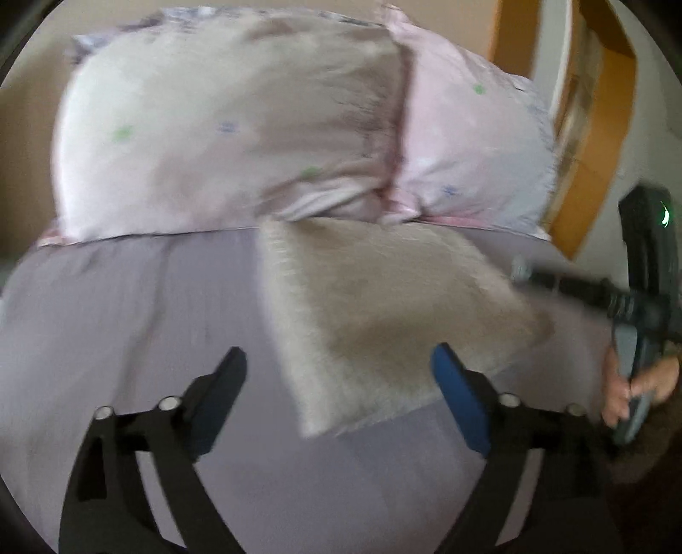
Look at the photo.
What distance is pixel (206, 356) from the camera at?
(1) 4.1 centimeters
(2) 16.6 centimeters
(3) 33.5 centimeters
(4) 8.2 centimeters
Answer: 2
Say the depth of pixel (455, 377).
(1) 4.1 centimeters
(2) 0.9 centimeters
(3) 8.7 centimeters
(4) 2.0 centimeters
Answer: 3
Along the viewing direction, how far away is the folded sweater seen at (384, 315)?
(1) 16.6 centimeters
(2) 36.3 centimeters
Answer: 1
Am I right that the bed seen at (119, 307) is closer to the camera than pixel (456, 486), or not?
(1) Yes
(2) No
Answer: 2
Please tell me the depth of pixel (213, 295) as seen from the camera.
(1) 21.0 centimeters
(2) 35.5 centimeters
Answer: 1
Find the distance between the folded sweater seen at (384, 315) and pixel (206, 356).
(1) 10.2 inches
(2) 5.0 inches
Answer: 2
